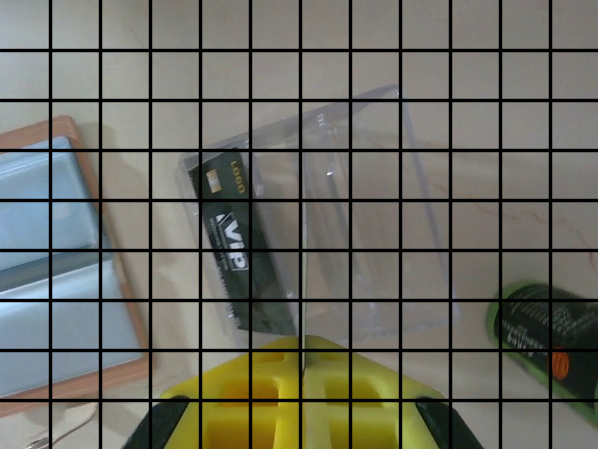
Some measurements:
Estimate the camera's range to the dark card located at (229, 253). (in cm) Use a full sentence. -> The camera sees the dark card located at (229, 253) at a depth of 18.8 cm.
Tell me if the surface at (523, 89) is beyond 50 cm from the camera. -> No
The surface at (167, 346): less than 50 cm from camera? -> Yes
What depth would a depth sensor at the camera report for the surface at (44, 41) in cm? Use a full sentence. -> The camera's distance to the surface at (44, 41) comes out to 20.4 cm.
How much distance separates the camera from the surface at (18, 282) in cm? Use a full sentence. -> The surface at (18, 282) lies at roughly 20.6 cm from the camera.
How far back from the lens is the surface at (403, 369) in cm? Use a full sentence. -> The z-distance from the camera to the surface at (403, 369) is 22.0 cm.
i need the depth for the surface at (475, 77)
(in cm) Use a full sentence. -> The estimated depth of the surface at (475, 77) from the camera is 20.3 cm.
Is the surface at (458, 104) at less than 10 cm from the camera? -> No
